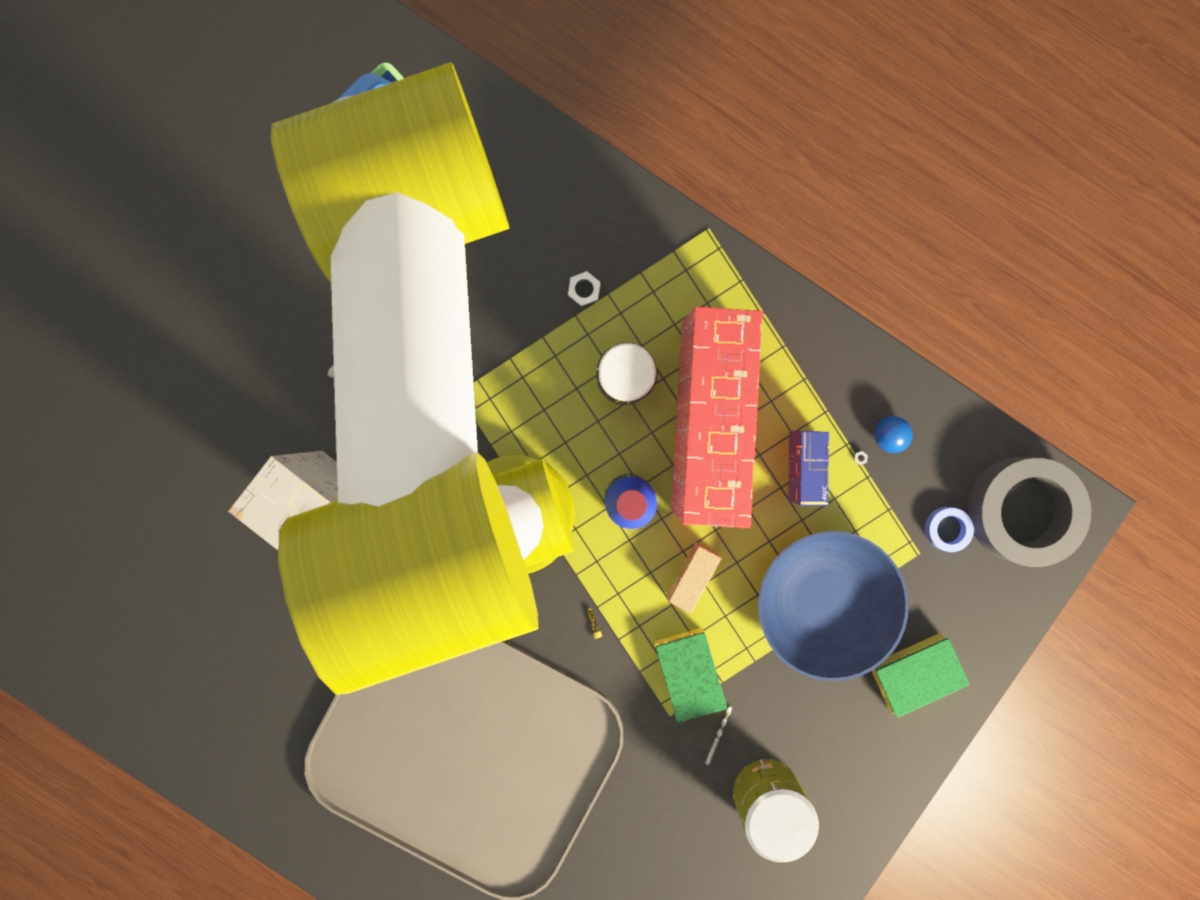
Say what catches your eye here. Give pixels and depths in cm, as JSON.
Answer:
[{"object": "bowl", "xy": [833, 606], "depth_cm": 122.1}, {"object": "tray", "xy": [471, 764], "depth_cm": 122.9}]

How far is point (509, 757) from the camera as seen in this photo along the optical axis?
1.229 m

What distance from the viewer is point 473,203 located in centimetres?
60.9

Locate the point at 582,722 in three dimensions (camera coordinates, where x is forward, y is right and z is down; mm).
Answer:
(1228, -19, 300)

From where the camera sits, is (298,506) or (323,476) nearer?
(298,506)

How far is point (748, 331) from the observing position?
1.048m

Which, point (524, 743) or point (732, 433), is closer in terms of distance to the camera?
point (732, 433)

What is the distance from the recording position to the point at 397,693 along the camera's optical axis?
1.227m

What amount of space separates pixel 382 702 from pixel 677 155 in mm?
1205

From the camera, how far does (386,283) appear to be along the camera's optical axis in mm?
585

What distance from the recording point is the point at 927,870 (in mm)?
2063

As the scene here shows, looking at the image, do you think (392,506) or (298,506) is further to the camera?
(298,506)

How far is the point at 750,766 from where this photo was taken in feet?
4.001

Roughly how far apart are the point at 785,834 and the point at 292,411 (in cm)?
68.4

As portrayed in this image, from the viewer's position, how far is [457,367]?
1.940 ft

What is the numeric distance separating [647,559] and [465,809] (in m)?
0.341

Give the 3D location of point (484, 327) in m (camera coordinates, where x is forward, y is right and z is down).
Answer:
(1.220, -0.126, -0.134)

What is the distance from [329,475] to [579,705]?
1.216 ft
